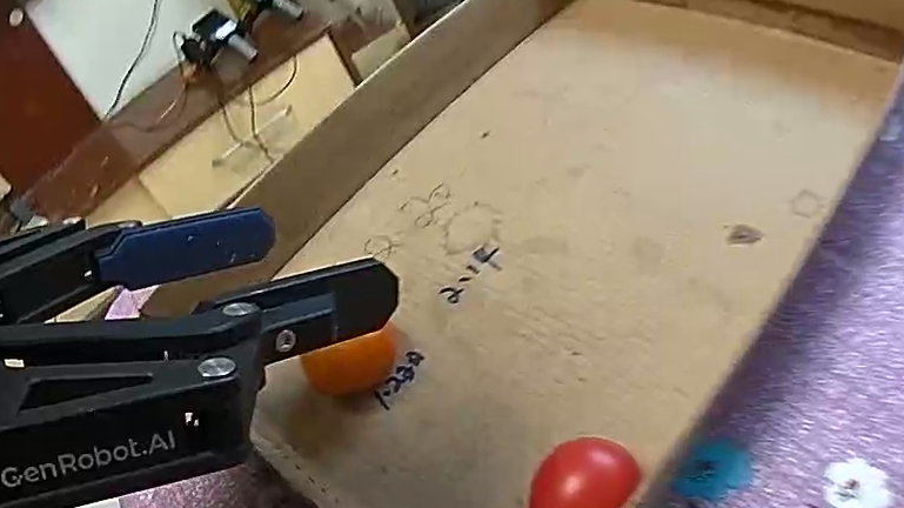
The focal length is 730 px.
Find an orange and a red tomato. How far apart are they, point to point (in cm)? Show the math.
Orange: at (353, 361), depth ≈ 23.5 cm
Red tomato: at (583, 493), depth ≈ 18.3 cm
Difference in the image plane ≈ 8.1 cm
Depth difference = 23.5 - 18.3 = 5.2 cm
Distance = sqrt(difference in the image plane^2 + depth difference^2) = sqrt(8.1^2 + 5.2^2) = 9.6 cm
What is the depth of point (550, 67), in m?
0.34
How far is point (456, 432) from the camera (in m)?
0.23
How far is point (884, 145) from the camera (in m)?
0.26
